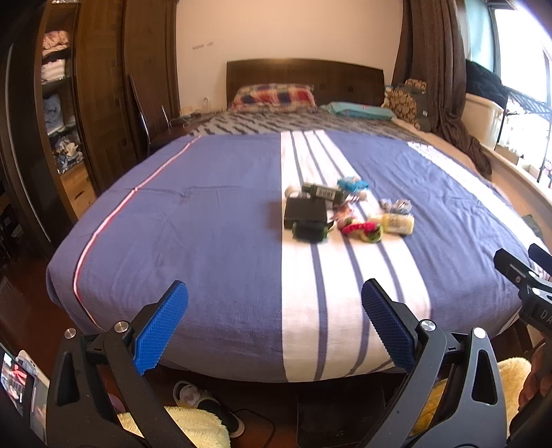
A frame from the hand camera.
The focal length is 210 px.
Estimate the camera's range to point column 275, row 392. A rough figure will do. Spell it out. forty-nine centimetres
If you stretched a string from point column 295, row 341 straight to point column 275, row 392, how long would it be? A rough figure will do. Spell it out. forty-seven centimetres
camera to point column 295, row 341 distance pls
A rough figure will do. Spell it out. twenty-two centimetres
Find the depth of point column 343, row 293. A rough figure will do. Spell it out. twenty-four centimetres
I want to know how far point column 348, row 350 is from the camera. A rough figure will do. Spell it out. twenty-two centimetres
